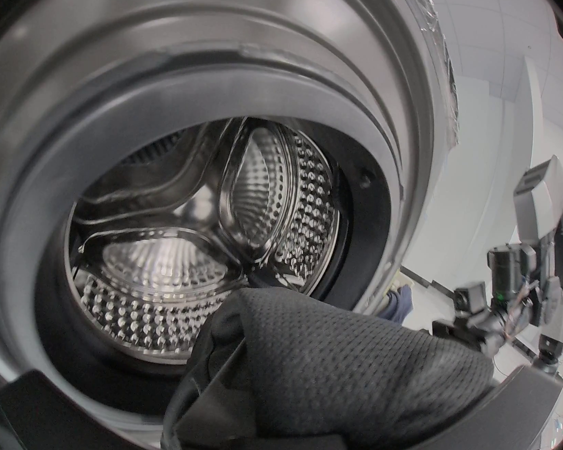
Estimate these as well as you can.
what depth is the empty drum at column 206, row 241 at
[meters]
Around 0.375 m

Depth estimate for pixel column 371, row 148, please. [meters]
Around 0.092 m

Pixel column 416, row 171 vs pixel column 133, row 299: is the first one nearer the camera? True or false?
True

